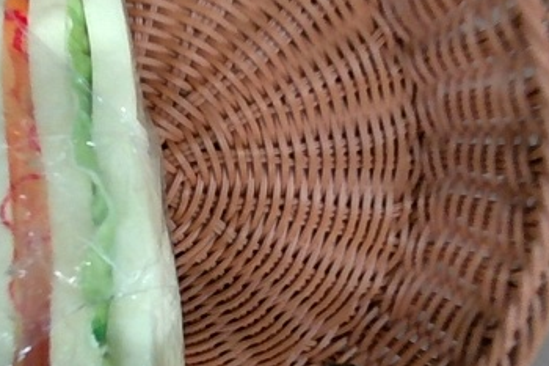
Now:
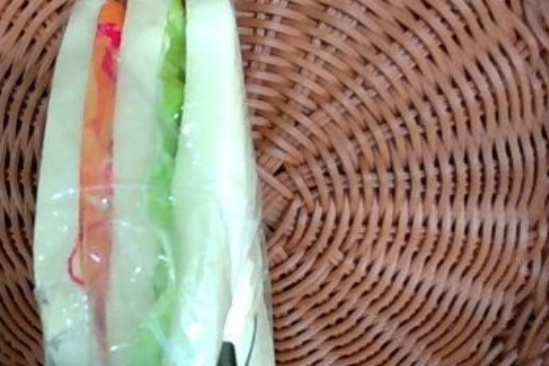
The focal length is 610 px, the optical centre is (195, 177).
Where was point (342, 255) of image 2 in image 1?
[224, 225]
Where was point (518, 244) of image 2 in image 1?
[384, 214]
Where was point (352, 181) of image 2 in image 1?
[227, 156]
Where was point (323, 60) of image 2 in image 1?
[196, 46]
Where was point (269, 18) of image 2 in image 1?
[146, 7]
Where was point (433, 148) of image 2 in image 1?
[299, 126]
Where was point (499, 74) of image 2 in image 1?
[358, 59]
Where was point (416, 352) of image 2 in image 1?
[299, 315]
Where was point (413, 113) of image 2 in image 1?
[279, 94]
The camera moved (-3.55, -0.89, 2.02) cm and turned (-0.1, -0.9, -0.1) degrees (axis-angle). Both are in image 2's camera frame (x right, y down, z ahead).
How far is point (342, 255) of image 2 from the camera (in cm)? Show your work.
Same point in image 1: (224, 225)
Lens distortion: small
Without the rotation = (224, 225) rotated by (0.1, 0.9, 0.1) degrees = (234, 224)
Parallax in x = 234 - 342 = -108 px
Pixels from centre = 234 - 195 = 39 px
Depth = (focal length · move right - pixels from centre · move ahead) / parallax = (610 · (-3.55) - 39 · 2.02) / (-108) = (-2165.5 - 78.78) / (-108) = -2244.28 / (-108) = 20.8 cm
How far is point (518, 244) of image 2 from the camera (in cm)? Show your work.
Same point in image 1: (384, 214)
Lens distortion: small
Without the rotation = (384, 214) rotated by (0.1, 0.9, 0.1) degrees = (394, 213)
Parallax in x = 394 - 518 = -124 px
Pixels from centre = 394 - 195 = 199 px
Depth = (focal length · move right - pixels from centre · move ahead) / parallax = (610 · (-3.55) - 199 · 2.02) / (-124) = (-2165.5 - 401.98) / (-124) = -2567.48 / (-124) = 20.7 cm
